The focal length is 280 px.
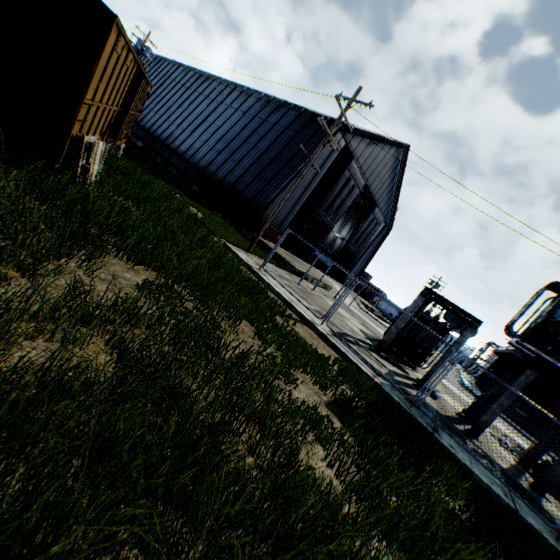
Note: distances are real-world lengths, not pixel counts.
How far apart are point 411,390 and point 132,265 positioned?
10.2 meters

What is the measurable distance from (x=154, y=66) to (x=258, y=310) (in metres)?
47.5

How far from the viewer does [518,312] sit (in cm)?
1135

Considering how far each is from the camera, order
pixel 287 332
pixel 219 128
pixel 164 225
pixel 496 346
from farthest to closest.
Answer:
pixel 496 346
pixel 219 128
pixel 164 225
pixel 287 332

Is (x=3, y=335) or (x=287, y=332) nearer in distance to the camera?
(x=3, y=335)

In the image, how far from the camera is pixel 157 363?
9.88 feet

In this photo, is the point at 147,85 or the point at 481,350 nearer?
the point at 147,85

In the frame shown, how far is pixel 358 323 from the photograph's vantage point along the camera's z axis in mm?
17922

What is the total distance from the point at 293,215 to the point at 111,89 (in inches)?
727

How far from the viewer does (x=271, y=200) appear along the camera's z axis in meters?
22.3

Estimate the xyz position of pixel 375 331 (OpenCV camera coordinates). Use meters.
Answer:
(6.98, 3.73, 20.41)

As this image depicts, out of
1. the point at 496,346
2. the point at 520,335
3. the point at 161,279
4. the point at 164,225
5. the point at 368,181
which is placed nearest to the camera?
the point at 161,279

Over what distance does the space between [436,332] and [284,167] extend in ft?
52.6

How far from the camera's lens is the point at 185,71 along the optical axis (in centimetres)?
3516

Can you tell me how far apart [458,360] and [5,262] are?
9.83 metres

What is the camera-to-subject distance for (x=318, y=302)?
48.7ft

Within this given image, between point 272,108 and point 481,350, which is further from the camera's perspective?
point 481,350

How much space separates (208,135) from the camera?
27969 mm

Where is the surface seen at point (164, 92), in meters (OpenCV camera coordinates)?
(-14.40, -23.48, 35.03)

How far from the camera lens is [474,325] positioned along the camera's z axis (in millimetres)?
10930

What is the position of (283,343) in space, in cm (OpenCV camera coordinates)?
(7, 141, 620)

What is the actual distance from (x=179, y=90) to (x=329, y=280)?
95.1 ft

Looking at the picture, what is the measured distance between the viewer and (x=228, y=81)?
1200 inches
